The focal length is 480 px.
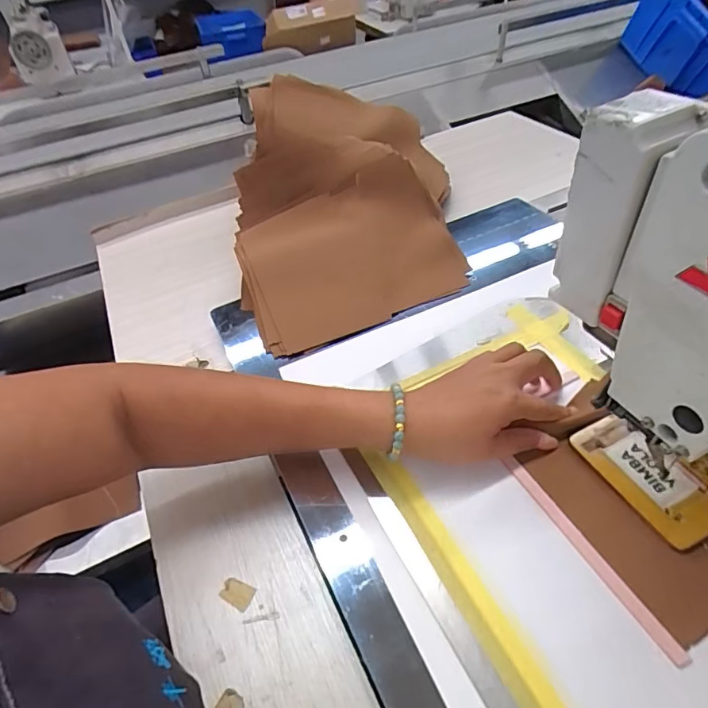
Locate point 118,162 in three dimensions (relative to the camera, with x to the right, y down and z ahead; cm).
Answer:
(-53.1, -43.3, 108.6)

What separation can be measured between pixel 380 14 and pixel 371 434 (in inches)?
102.69

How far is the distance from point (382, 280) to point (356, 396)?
20.2 cm

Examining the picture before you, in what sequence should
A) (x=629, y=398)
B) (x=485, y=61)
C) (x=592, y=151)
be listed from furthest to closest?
(x=485, y=61) > (x=629, y=398) > (x=592, y=151)

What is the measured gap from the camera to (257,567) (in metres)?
0.37

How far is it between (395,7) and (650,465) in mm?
2644

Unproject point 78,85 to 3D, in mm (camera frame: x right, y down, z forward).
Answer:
(-951, -929, 1663)

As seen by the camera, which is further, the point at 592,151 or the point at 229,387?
the point at 229,387

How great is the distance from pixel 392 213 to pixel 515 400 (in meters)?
0.30

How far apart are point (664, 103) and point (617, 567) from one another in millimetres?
288

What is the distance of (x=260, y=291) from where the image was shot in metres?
0.54

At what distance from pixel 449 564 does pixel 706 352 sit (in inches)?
8.10

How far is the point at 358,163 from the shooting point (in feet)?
1.98

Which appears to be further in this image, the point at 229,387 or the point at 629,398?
the point at 229,387

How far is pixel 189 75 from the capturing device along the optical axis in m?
1.47

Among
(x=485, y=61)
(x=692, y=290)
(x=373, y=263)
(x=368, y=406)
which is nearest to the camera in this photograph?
(x=692, y=290)

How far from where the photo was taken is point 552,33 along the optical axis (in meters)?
1.35

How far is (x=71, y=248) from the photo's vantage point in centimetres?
102.4

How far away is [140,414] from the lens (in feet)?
1.14

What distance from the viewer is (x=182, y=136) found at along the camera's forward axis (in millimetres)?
1091

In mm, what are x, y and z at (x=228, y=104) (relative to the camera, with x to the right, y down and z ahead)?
(-290, -576, 1109)

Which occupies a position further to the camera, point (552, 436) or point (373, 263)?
point (373, 263)

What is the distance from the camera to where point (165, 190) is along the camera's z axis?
3.407ft
